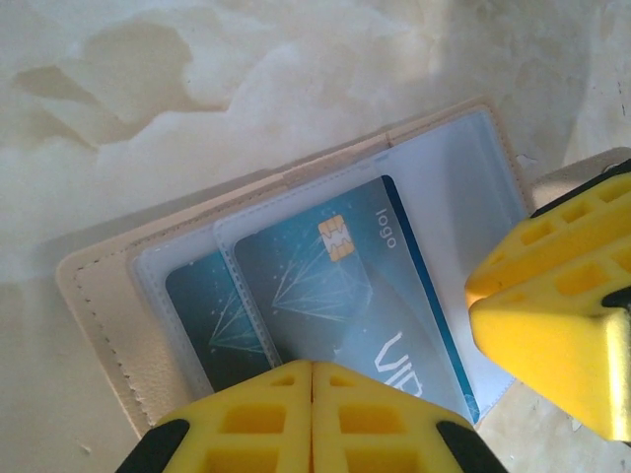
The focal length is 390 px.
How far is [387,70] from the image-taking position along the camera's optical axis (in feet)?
0.45

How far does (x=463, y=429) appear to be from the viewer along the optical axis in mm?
62

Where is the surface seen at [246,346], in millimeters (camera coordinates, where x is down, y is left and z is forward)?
(26, 15, 95)

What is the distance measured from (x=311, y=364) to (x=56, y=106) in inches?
3.19

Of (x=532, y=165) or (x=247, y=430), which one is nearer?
(x=247, y=430)

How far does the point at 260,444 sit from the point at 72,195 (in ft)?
0.22

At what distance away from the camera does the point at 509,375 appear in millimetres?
141

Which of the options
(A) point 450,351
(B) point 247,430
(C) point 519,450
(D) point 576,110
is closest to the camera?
(B) point 247,430

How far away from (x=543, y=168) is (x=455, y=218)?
0.07 m

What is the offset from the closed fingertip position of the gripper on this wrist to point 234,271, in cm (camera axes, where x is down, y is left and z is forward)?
(-2.6, 1.9, 0.2)

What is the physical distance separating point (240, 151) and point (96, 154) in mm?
35

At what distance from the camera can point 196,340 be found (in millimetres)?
92

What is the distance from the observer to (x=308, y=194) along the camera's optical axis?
11.0 centimetres

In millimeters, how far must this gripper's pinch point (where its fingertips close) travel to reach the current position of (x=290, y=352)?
10

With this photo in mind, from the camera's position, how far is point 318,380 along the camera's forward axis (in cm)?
7.9

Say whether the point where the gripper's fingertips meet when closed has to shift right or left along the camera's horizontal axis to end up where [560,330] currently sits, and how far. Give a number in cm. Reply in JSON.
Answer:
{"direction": "right", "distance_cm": 5.4}

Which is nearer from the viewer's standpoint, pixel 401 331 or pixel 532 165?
pixel 401 331

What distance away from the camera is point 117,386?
86 mm

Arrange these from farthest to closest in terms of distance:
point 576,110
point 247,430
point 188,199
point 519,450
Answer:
point 576,110, point 519,450, point 188,199, point 247,430

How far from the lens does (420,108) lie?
142 millimetres

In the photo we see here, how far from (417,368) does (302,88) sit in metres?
0.09

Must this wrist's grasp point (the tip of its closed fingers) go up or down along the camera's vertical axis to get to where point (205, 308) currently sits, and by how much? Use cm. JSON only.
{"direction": "up", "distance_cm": 1.8}

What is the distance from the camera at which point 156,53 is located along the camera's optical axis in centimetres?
9.7

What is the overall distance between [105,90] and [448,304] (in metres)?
0.12

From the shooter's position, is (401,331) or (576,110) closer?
(401,331)

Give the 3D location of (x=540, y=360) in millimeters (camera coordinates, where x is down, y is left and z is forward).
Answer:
(29, -55, 91)

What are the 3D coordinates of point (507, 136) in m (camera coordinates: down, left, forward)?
(-0.044, -0.085, 0.166)
